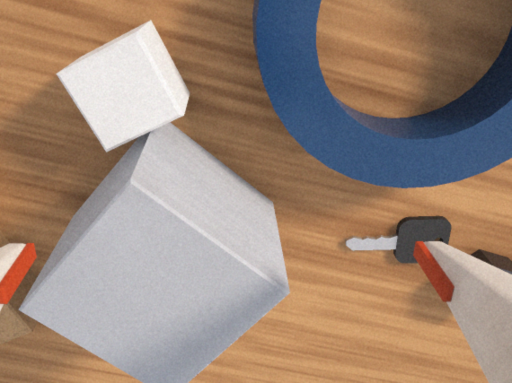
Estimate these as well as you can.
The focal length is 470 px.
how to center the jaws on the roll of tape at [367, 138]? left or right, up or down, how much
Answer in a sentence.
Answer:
Correction is 5.0 centimeters right and 0.8 centimeters up.
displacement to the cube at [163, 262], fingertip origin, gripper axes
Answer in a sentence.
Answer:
You'd move 1.9 centimeters left, 1.8 centimeters down and 1.9 centimeters forward.
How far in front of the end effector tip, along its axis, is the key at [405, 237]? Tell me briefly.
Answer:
About 7.7 centimeters, forward only.
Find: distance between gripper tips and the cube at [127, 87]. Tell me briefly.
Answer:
About 6.5 centimeters from the cube at [127, 87].
